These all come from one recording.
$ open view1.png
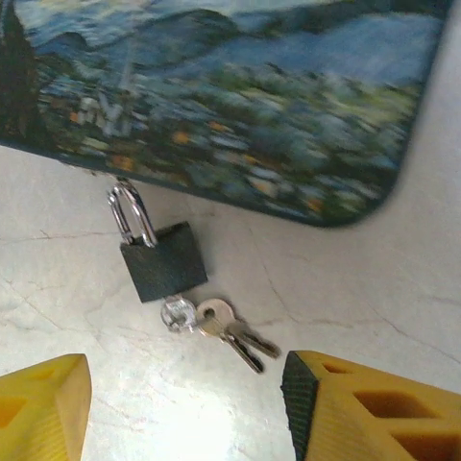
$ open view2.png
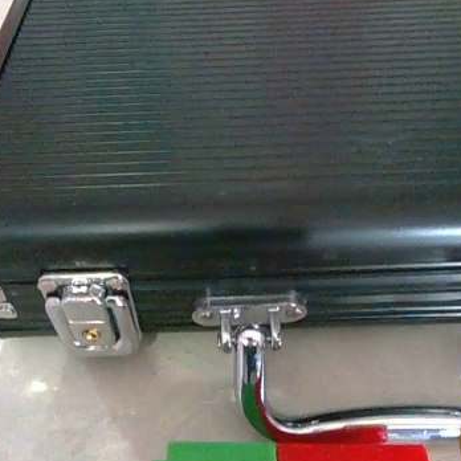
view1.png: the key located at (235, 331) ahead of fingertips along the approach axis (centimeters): 6
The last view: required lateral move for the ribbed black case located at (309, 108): right
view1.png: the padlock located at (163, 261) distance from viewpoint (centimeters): 16
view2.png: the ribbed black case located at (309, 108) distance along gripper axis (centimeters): 10
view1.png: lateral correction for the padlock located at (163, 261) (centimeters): left: 1
